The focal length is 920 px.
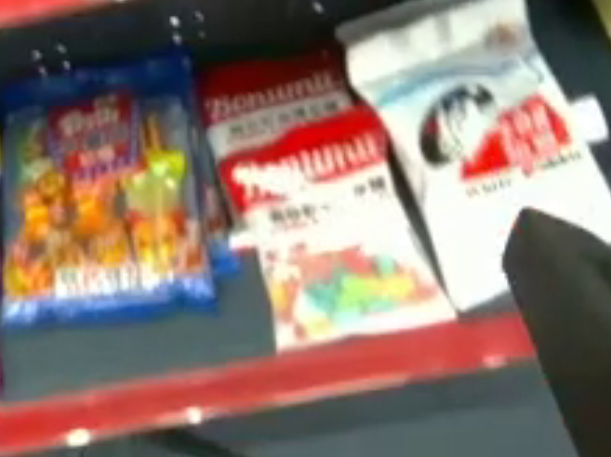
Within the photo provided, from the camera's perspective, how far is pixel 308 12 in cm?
80.5

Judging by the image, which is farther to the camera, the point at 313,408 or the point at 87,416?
the point at 313,408

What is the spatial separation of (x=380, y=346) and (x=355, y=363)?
0.021 m

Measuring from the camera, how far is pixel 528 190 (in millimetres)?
705

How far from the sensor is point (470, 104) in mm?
723

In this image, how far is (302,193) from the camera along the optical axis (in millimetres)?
692

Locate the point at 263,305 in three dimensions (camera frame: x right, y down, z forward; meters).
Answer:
(-0.031, 0.058, 0.687)

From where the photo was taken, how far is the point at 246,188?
2.291 ft

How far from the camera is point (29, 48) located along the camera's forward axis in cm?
75.3

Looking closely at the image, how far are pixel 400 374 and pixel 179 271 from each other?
17.4cm

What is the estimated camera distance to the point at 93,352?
66.8 cm

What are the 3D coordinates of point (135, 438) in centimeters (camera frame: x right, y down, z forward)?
(-19.2, 24.3, 103.3)

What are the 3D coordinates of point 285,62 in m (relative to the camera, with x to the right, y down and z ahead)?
(-0.018, -0.136, 0.793)

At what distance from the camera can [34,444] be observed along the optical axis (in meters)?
0.662

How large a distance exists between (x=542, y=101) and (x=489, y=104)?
36mm

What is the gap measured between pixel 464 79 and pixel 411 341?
7.86 inches

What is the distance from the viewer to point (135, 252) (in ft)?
2.233

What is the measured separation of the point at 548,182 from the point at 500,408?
0.422 m

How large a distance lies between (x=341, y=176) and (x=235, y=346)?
0.475 ft

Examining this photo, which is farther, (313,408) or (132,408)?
(313,408)
